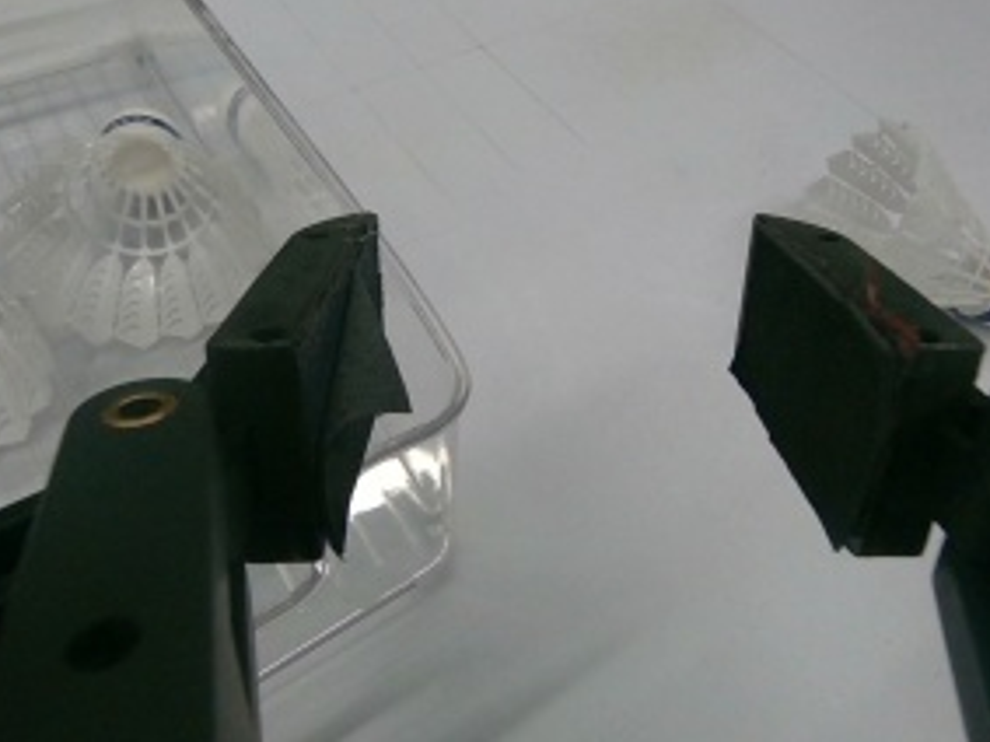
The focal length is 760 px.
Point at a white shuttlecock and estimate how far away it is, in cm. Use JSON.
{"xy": [134, 225], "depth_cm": 23.4}
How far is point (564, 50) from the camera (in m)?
0.327
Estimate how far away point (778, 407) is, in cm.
10.0
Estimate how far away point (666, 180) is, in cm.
28.2
